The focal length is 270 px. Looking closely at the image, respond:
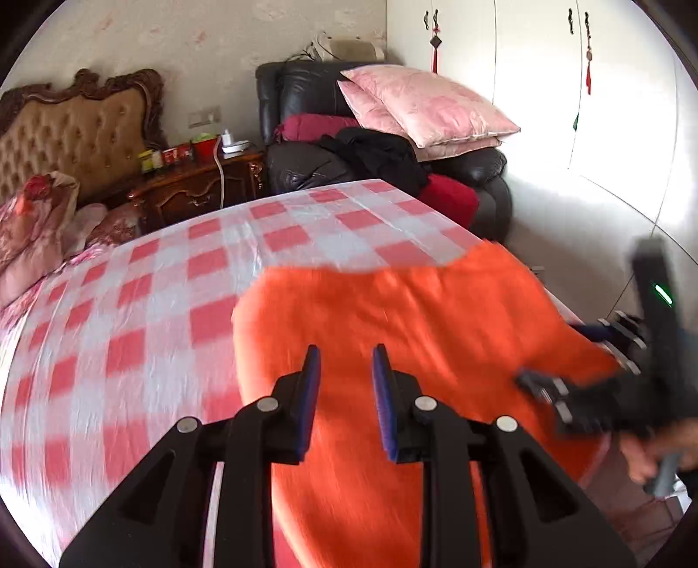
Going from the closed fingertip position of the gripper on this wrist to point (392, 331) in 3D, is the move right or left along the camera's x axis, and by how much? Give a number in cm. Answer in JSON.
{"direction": "right", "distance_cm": 3.4}

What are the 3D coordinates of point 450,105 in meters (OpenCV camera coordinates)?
(0.354, -0.625, 0.718)

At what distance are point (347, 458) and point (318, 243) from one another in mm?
264

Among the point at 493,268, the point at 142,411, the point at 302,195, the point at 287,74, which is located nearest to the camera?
the point at 142,411

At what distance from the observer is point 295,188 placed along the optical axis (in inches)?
26.06

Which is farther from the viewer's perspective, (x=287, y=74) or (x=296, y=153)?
(x=287, y=74)

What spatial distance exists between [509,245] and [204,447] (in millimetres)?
1280

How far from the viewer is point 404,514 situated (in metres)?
0.101

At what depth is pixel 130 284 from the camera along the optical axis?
28.2 cm

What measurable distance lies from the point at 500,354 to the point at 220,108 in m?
1.515

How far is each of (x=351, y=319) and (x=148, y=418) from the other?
7.45 inches

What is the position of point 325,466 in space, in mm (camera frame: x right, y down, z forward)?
(-13, 100, 128)

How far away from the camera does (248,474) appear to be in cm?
4.8

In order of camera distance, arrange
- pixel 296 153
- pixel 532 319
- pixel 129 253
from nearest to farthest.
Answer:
pixel 532 319 → pixel 129 253 → pixel 296 153

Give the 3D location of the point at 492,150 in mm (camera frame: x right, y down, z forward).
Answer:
(594, -566, 884)

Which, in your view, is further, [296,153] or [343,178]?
[296,153]

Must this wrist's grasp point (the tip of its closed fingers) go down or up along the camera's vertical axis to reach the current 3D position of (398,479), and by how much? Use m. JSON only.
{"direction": "down", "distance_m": 0.071}

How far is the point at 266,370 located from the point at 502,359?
172 mm

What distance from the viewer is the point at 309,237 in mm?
356

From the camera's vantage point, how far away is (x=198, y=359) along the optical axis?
0.204m

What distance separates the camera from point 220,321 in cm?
23.9

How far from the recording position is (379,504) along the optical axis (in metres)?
0.108

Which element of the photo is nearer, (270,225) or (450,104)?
(270,225)

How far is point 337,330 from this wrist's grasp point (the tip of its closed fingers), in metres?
0.065

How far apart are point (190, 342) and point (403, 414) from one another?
0.715 ft

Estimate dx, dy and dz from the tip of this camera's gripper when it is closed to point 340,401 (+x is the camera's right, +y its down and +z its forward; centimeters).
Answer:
(-0.4, 3.6, 2.7)

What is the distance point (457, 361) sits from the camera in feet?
0.584
